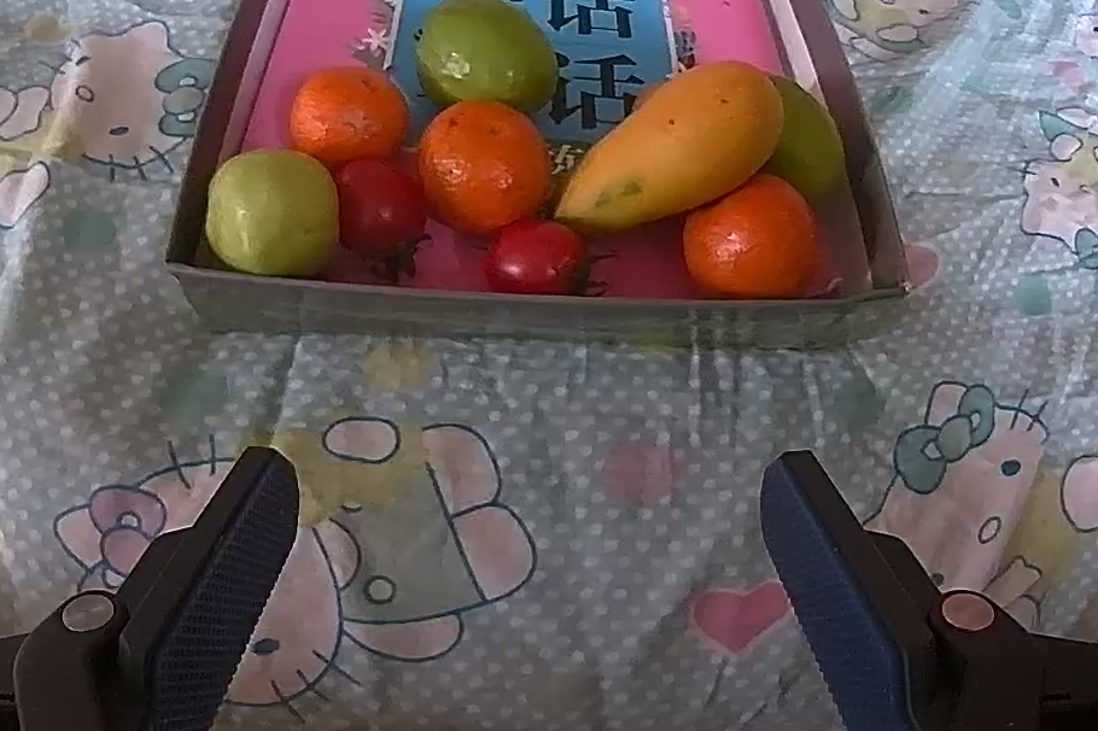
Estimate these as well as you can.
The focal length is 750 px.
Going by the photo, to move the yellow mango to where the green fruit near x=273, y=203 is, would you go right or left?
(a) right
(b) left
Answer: b
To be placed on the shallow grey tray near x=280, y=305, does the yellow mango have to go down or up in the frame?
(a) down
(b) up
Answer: a
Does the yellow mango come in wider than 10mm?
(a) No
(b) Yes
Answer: b
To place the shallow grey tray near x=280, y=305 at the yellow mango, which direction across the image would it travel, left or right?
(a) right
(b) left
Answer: a
